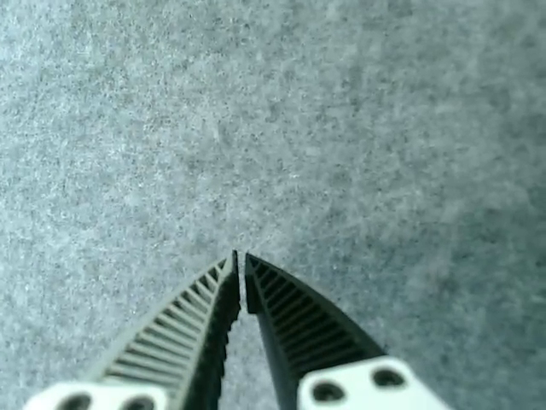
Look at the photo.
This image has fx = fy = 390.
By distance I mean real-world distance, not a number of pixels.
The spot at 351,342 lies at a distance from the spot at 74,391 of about 57 mm.
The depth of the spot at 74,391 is 73 mm.
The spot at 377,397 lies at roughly 69 mm from the camera.
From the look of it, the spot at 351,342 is 88 mm from the camera.
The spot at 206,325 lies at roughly 95 mm from the camera.
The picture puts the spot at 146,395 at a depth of 72 mm.
